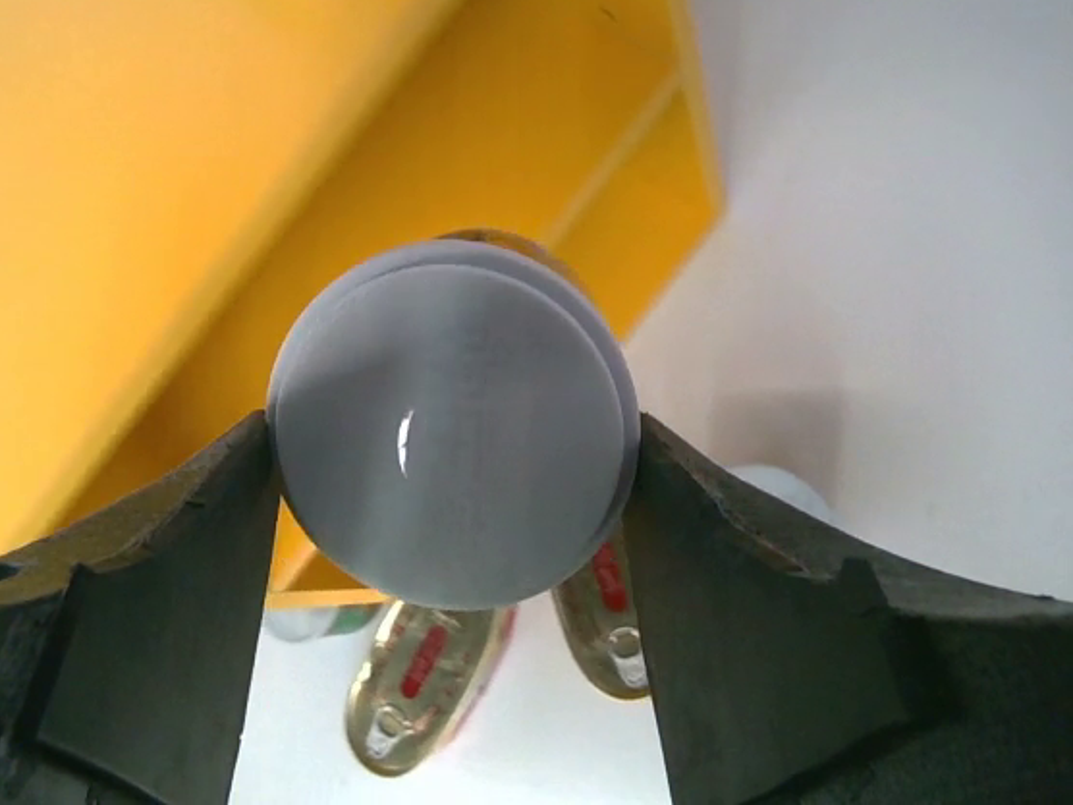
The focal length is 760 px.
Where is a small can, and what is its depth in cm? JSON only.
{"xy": [427, 670], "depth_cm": 48.0}
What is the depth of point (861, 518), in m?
0.443
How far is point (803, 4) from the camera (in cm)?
54.7
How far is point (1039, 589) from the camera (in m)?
0.402
